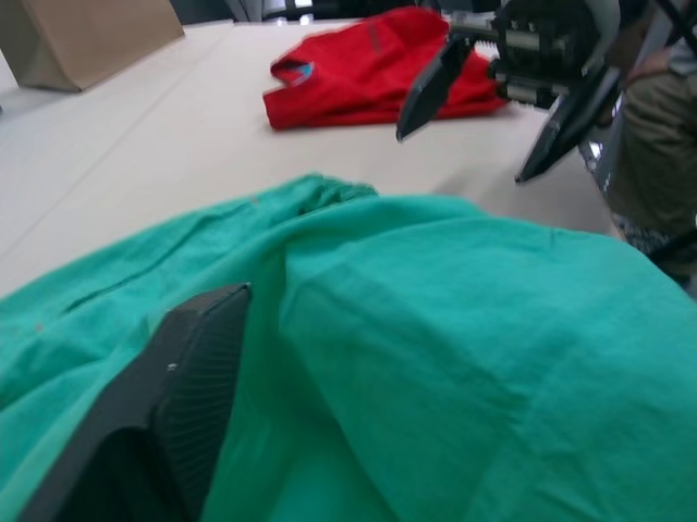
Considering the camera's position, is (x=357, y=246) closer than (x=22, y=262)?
Yes

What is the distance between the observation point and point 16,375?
0.184 metres

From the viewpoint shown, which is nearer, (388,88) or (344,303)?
(344,303)

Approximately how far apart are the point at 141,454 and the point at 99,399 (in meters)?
0.011

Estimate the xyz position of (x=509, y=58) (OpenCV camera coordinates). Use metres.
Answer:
(0.102, -0.128, 0.268)

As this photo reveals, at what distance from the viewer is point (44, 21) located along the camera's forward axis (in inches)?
19.20

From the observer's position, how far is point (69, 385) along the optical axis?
0.537ft

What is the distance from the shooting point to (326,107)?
1.322 ft

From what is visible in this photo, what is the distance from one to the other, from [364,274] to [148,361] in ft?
0.256

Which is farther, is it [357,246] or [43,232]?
[43,232]

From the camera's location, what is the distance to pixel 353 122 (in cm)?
40.6

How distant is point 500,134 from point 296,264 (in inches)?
11.30

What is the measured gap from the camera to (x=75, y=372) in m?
0.170

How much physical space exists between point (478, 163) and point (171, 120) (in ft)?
1.098

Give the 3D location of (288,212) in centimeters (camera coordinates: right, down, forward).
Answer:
(-3.5, -2.8, 25.2)

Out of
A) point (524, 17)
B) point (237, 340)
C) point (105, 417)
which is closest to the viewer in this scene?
point (105, 417)

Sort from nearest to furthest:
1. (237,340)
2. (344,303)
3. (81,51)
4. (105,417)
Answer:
1. (105,417)
2. (237,340)
3. (344,303)
4. (81,51)

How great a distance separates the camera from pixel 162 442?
6.0 centimetres

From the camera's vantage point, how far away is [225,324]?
0.276ft

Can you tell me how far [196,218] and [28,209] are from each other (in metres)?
0.207

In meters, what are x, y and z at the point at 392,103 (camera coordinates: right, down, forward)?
(0.042, -0.148, 0.404)

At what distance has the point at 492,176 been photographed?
317 mm

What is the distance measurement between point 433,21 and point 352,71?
125 mm
